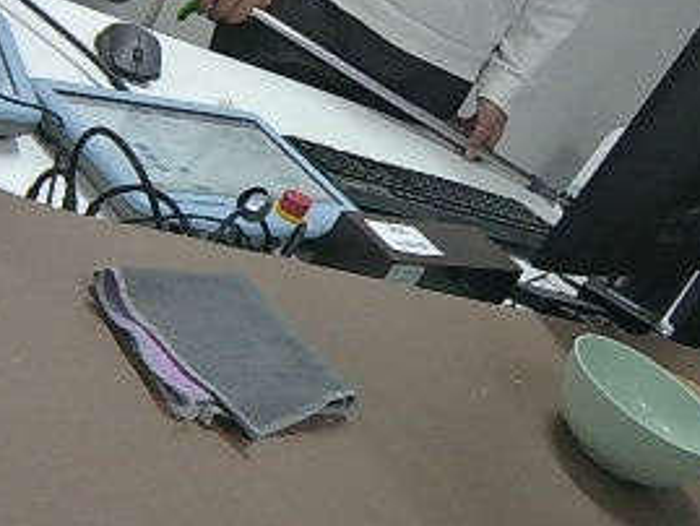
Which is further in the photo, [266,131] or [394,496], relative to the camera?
[266,131]

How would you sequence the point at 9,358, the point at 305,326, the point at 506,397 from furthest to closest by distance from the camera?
the point at 506,397 > the point at 305,326 > the point at 9,358

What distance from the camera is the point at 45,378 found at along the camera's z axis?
61.7 cm

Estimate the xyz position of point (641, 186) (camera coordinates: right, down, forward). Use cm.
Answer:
(27.2, -7.0, 111.1)

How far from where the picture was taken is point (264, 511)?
617mm

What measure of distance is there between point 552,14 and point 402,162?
1.265 feet

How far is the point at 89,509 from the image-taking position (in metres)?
0.553

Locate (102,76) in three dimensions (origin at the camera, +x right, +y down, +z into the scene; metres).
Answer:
(-0.263, -0.201, 1.329)

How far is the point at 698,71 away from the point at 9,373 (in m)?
0.671

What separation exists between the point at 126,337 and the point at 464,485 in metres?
0.220

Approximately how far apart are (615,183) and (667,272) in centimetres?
26.4

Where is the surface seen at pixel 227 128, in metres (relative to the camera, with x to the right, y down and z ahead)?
(-0.127, -0.141, 1.287)

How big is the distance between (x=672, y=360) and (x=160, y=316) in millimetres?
619

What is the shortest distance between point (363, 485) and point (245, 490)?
0.084m

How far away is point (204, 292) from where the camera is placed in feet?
2.476

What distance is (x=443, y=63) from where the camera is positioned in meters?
1.768

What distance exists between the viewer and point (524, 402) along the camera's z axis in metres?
0.897

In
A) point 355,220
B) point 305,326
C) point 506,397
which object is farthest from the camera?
point 355,220

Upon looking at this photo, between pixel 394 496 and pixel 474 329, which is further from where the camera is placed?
pixel 474 329

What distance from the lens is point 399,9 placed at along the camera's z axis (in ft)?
5.600

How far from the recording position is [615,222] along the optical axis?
112.3cm

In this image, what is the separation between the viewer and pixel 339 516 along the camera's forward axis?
25.41 inches

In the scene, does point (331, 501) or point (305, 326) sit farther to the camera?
point (305, 326)
